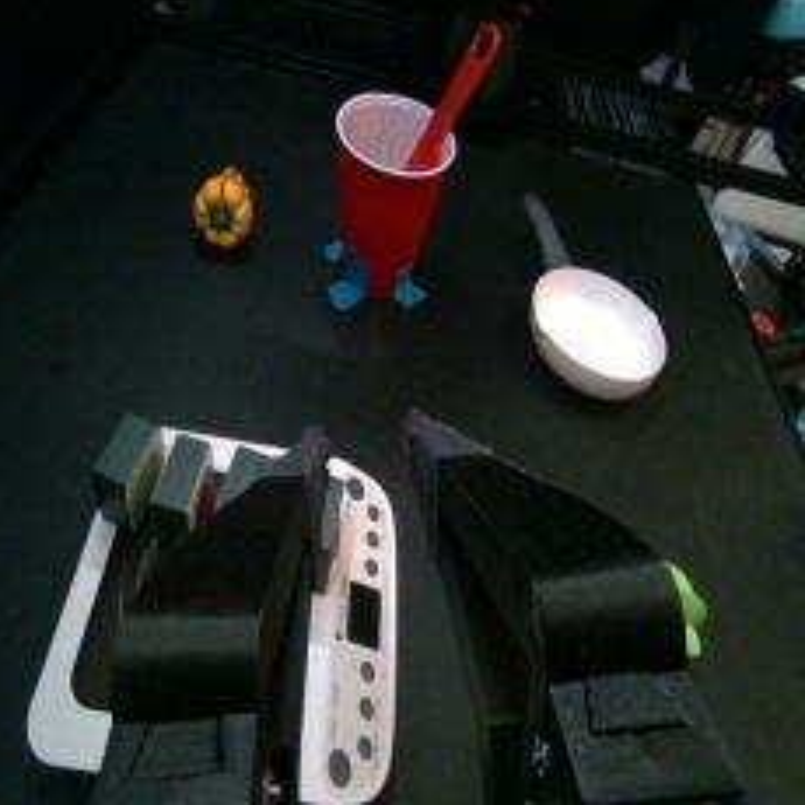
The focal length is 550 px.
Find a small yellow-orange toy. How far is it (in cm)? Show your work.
Pixel: (225, 211)
Opposite edges: (196, 225), (249, 199)
Size in pixels = sqrt((249 - 196)**2 + (225 - 199)**2) = 59 px
True size ~ 5.3 cm
Depth = focal length * true size / size in pixels = 550 * 5.3 / 59 = 49.4 cm
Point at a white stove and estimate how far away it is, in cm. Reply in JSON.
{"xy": [369, 666], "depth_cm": 30.0}
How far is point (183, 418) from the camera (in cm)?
40.9
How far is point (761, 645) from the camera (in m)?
0.383
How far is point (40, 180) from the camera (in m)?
0.537
